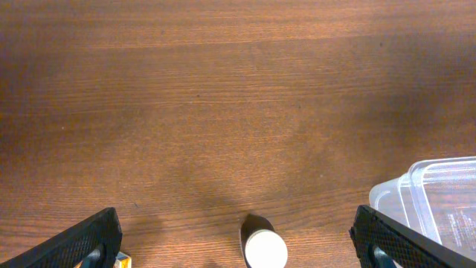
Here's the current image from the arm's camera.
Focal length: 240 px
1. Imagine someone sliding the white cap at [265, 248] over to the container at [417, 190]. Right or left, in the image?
right
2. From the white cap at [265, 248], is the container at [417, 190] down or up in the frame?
up
